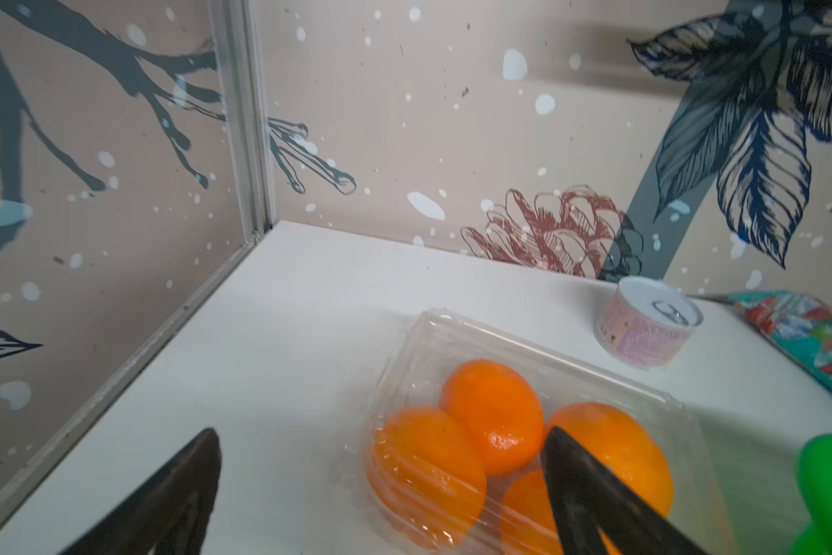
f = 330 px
### How far left or right of the fingertips is the orange seen at (x=490, y=399) (inches)? Answer in a sentence.
The left/right gap between the gripper fingers and the orange seen at (x=490, y=399) measures 3.1in right.

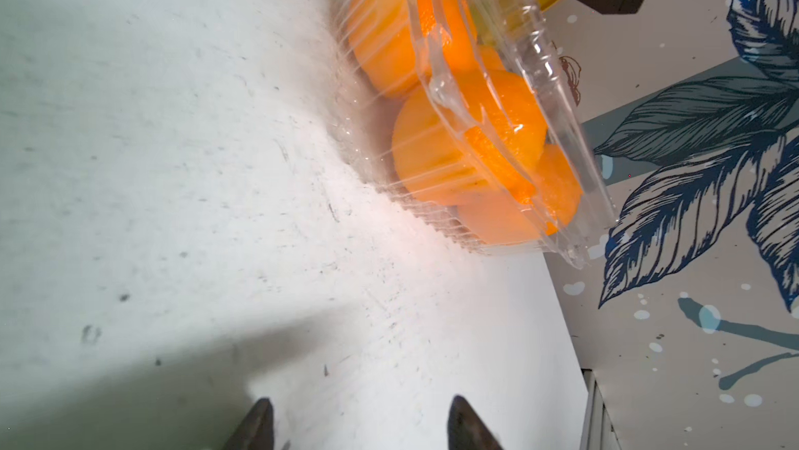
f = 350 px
### How far left or right of the fingertips is the orange seen at (x=379, y=24) (inches)? Answer in a sentence.
The left/right gap between the gripper fingers and the orange seen at (x=379, y=24) measures 0.4in right.

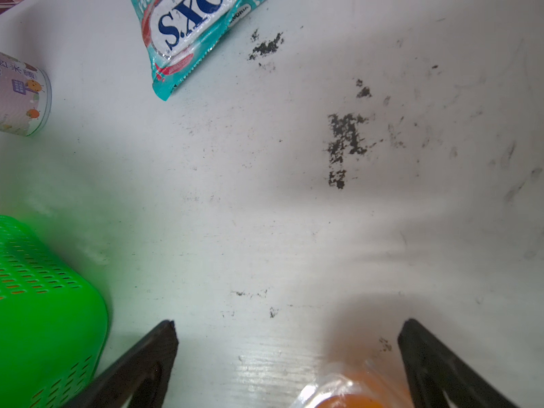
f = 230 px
### How far left or right of the fingertips is the green tray seen at (x=34, y=312) (inches)? Answer in a sentence.
The left/right gap between the gripper fingers and the green tray seen at (x=34, y=312) measures 7.2in left.

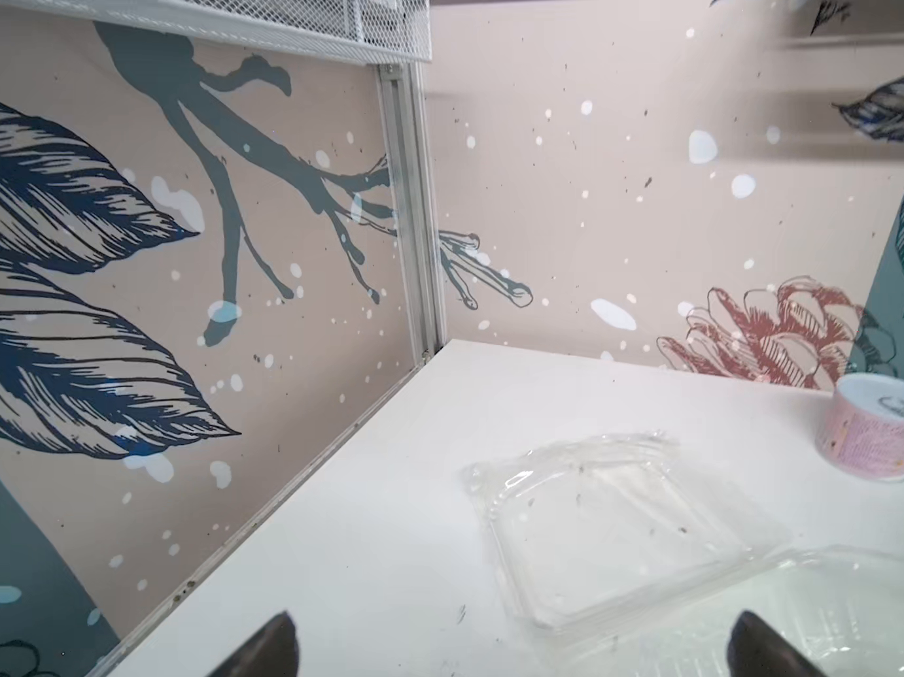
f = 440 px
### How far left or right of the fingertips is the lid seen at (x=611, y=521) (inches)? Answer in a sentence.
The left/right gap between the gripper fingers and the lid seen at (x=611, y=521) measures 3.2in right.

